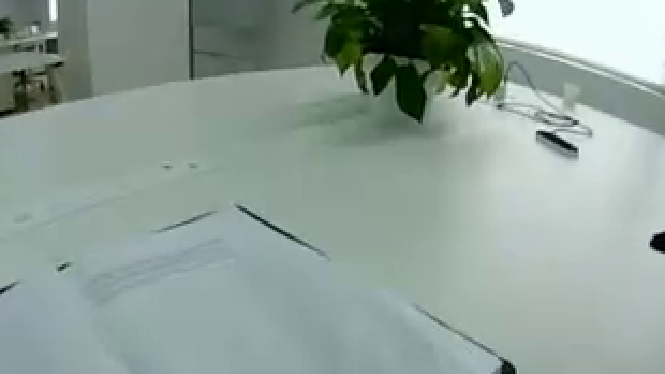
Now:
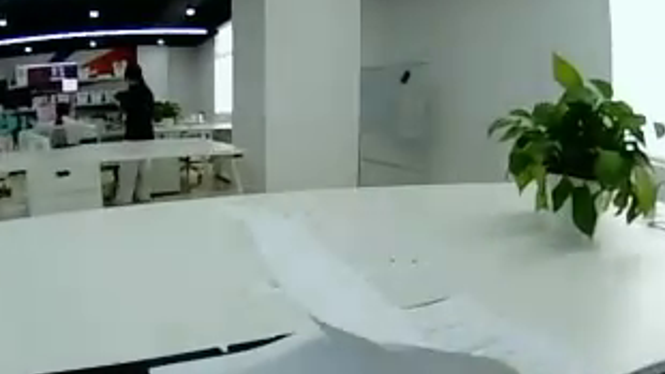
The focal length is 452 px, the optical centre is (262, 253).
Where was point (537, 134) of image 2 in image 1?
[353, 10]
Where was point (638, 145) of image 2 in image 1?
[479, 21]
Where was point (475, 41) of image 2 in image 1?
out of view
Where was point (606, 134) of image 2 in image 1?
[438, 9]
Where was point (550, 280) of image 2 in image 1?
[361, 174]
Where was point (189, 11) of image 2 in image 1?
out of view
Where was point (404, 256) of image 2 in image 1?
[186, 160]
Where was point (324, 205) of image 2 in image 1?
[119, 109]
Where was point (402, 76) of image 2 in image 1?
out of view
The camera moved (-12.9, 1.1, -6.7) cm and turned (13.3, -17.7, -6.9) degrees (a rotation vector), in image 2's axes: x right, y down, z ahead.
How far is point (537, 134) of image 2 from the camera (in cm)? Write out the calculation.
Match in image 1: (353, 10)
Lens distortion: too large to triangulate
Depth ≈ 80.5 cm
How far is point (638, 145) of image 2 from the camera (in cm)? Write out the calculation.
Match in image 1: (479, 21)
Lens distortion: too large to triangulate
Depth ≈ 68.6 cm
